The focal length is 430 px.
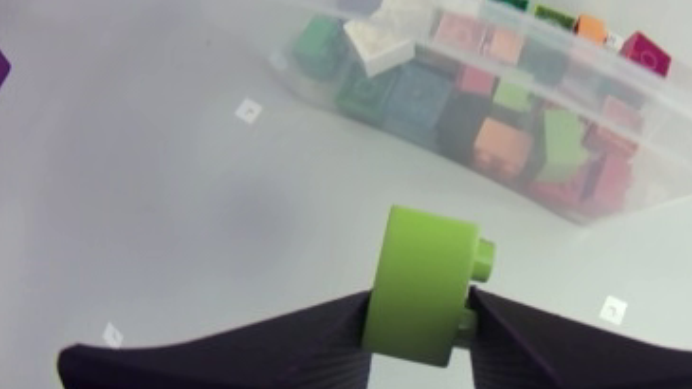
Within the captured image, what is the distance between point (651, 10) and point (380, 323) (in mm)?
272

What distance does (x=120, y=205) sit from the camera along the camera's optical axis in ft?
1.008

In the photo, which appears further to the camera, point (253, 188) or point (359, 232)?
point (253, 188)

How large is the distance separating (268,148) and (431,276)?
0.230 metres

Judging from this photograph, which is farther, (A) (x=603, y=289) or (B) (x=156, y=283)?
(B) (x=156, y=283)

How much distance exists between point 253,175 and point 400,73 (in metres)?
0.150

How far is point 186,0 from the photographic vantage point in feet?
1.176

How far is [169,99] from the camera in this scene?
0.326m

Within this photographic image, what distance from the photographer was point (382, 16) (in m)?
0.110

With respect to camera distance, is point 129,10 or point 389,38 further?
point 129,10

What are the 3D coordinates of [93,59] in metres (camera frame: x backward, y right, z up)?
(-0.364, -0.258, 0.129)

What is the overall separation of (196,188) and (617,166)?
26.2 cm

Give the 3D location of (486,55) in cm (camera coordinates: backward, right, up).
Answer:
(-10.2, 3.5, 3.6)

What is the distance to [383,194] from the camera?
270 mm

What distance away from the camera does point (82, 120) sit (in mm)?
343

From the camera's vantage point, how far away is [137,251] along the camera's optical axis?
293 mm

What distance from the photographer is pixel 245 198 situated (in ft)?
0.942

